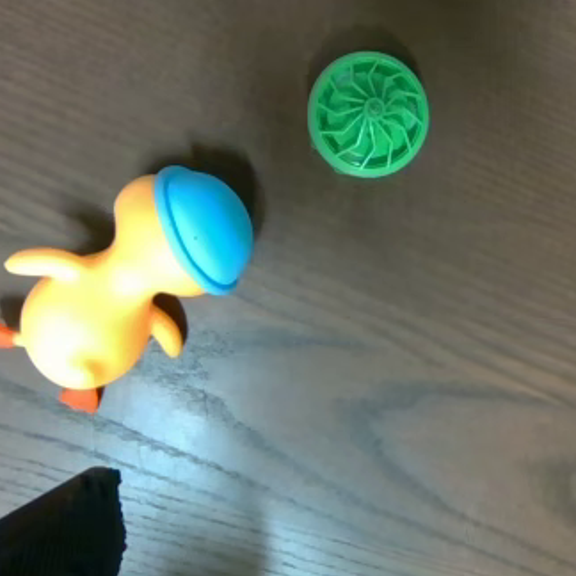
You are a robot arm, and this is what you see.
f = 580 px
If the image were rotated a full 360 degrees, which side would the orange duck toy be on, left or right?
Answer: left
Is the orange duck toy most distant from the left or right edge of the photo?
Answer: right
